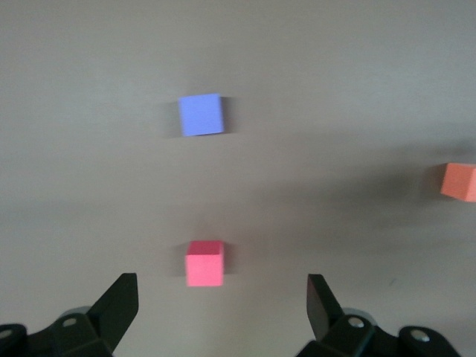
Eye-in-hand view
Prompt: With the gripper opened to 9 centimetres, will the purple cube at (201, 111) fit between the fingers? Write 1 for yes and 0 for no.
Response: 1

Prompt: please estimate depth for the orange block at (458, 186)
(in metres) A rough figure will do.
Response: That's 0.51 metres.

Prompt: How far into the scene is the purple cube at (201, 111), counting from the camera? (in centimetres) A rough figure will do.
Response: Maybe 45 centimetres.

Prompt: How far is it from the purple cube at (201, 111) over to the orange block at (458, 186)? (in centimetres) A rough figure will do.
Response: My estimate is 47 centimetres.

